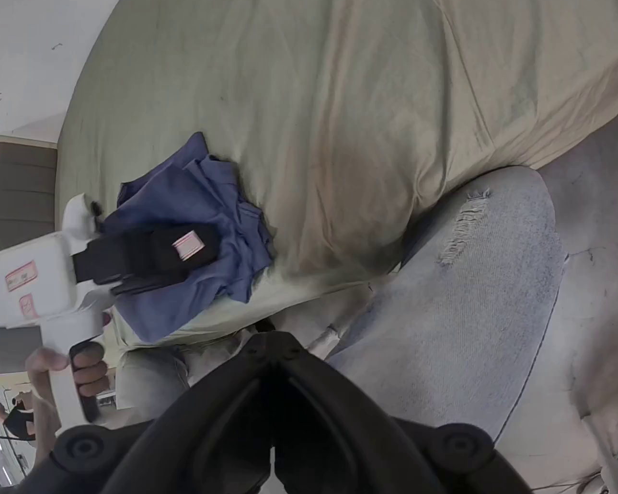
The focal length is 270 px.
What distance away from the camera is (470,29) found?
124 mm

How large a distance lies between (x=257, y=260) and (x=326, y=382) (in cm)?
14.8

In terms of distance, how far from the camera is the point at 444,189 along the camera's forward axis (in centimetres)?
16.0

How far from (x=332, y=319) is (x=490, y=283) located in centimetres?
61.4

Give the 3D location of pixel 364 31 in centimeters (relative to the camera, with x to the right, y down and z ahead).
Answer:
(4.9, -16.0, 16.1)

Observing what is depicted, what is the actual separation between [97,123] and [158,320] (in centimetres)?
56.7

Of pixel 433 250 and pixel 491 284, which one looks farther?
pixel 433 250

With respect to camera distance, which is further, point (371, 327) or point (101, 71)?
point (101, 71)

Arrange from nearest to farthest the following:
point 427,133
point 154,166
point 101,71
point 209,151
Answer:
1. point 427,133
2. point 209,151
3. point 154,166
4. point 101,71

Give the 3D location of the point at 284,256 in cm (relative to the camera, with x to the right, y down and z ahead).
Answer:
(-1.9, 0.7, 20.9)

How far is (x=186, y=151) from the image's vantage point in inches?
9.90

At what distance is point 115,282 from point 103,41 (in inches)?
38.38

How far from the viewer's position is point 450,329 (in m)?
0.132

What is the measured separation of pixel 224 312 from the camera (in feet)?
0.913

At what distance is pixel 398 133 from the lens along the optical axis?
161mm

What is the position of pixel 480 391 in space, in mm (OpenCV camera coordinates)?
(89, 74, 111)

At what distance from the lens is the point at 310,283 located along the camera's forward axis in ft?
0.768

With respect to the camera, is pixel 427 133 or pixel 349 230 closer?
pixel 427 133

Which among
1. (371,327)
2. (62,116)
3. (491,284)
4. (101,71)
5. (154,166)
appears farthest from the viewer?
(62,116)

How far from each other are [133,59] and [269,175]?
45.9 cm

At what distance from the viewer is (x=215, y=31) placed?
0.243 meters

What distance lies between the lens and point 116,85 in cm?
41.0

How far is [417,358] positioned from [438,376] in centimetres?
1.6
